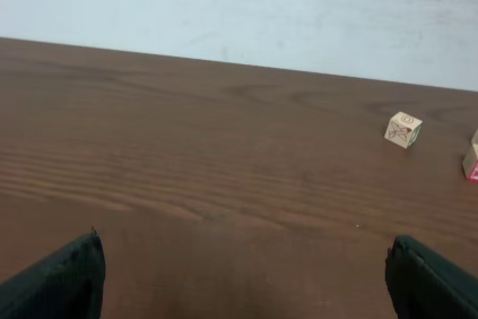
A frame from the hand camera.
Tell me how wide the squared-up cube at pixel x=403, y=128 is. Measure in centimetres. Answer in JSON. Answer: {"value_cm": 3.5}
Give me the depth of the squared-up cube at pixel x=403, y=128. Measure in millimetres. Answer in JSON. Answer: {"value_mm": 435}
